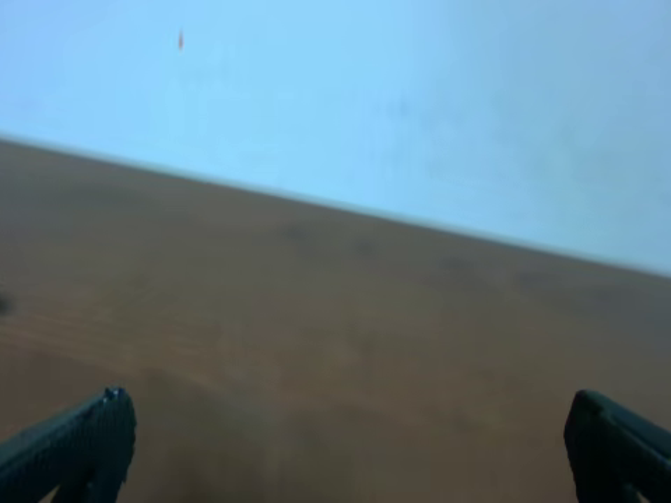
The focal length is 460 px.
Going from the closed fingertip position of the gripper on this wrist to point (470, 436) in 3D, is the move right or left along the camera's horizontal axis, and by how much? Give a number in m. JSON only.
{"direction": "right", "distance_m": 0.098}

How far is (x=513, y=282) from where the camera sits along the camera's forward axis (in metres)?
0.548

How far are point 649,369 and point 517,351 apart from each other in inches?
5.77

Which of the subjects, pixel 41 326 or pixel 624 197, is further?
pixel 624 197

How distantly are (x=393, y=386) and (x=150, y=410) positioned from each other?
17.7 cm

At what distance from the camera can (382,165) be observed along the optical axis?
1.940 ft

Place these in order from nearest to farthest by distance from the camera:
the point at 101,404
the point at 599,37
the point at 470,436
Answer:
the point at 101,404, the point at 470,436, the point at 599,37

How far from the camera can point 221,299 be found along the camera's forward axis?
15.94 inches

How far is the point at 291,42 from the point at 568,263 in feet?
1.562

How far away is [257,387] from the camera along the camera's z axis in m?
0.328

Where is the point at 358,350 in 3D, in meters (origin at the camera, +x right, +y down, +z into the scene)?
(0.020, 0.084, 0.385)

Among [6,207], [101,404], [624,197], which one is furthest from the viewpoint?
[624,197]

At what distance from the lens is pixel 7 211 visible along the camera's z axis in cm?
45.5

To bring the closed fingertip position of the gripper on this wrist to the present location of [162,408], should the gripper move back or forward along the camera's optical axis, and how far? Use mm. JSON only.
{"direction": "forward", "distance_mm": 200}

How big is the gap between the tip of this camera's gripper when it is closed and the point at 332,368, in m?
0.272

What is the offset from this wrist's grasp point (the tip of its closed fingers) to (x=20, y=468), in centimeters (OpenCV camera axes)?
(-4.8, -0.2, -2.8)

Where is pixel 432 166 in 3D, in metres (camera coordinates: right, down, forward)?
(0.127, -0.110, 0.590)

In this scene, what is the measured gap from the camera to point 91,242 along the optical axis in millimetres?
440

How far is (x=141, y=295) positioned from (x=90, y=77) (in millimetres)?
332

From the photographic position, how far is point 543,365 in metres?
0.419

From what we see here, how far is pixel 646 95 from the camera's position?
0.536m

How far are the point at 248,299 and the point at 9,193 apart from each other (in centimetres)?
29.6

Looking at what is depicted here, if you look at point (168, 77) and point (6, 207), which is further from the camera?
point (168, 77)

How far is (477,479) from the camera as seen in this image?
11.71 inches

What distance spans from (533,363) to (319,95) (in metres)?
0.383

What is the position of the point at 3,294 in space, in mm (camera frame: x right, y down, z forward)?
(-257, 33, 354)

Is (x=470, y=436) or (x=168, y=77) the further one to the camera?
(x=168, y=77)
